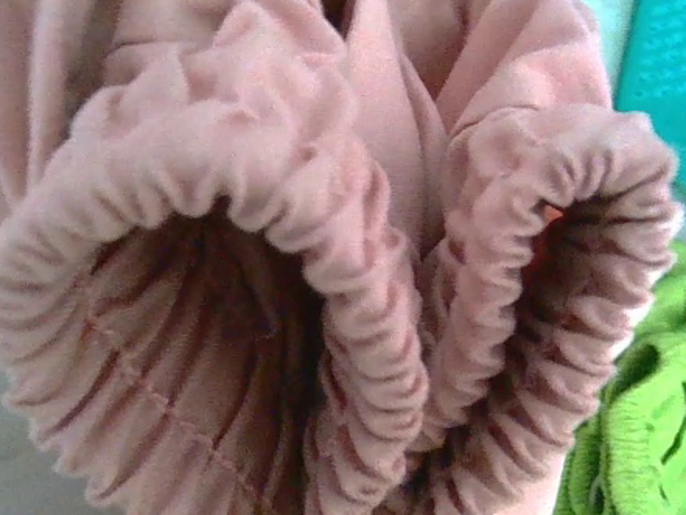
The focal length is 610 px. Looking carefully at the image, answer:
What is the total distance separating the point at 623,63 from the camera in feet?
1.293

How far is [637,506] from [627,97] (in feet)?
0.853

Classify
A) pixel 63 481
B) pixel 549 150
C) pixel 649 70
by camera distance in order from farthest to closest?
1. pixel 649 70
2. pixel 63 481
3. pixel 549 150

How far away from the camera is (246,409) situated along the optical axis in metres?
0.069

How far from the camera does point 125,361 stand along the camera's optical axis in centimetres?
6.0

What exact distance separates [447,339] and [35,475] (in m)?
0.151

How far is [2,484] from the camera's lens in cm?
16.1

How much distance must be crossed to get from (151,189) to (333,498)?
3.5 centimetres

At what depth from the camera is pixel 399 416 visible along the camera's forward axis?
58 mm

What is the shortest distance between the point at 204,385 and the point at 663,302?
407 mm

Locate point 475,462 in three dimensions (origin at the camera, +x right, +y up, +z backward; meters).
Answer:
(0.014, -0.022, -0.063)

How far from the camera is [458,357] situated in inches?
2.48

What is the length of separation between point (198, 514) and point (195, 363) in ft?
0.052

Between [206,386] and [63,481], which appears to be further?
[63,481]

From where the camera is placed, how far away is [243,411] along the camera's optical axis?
0.069 metres

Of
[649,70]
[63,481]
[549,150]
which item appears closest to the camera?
[549,150]

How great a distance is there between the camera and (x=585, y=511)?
39.2 cm

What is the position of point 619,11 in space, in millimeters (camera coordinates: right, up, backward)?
(171, 152, -387)

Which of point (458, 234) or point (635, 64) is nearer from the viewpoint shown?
point (458, 234)

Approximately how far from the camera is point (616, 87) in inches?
15.54

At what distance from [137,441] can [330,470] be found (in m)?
0.019

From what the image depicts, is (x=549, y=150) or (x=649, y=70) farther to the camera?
(x=649, y=70)

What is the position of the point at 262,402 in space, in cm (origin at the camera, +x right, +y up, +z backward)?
(-1.0, -1.7, -7.2)
